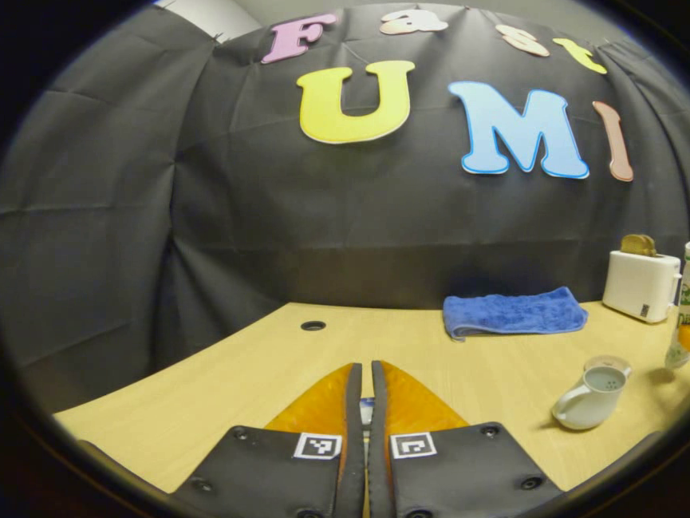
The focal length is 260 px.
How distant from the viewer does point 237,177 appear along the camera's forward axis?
670mm

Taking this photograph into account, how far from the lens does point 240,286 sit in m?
0.76

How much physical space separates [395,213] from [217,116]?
28.24 inches

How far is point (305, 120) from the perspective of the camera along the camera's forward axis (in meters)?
0.61

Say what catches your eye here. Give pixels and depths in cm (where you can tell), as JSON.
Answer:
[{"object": "white water bottle", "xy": [688, 296]}, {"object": "white toaster", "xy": [640, 284]}, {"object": "folded blue towel", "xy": [513, 312], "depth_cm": 48.0}, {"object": "white teapot", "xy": [589, 401]}]

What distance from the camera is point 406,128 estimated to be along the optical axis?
0.58 meters

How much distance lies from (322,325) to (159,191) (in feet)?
2.41

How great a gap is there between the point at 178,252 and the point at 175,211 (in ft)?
0.53

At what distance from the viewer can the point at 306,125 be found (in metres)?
0.61

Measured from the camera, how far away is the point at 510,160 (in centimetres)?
50.3

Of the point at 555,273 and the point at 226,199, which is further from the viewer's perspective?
the point at 226,199

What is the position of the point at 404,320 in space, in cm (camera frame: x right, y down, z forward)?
(14.4, 17.1, 58.8)

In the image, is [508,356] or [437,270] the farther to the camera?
[437,270]

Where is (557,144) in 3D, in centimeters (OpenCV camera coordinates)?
(57.5, -35.1, 43.3)

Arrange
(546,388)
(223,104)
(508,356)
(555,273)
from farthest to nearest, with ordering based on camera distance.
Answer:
(223,104) > (555,273) > (508,356) > (546,388)

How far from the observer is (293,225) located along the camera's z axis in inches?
26.53

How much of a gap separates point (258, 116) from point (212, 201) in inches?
13.10

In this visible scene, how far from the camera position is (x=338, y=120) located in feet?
1.94
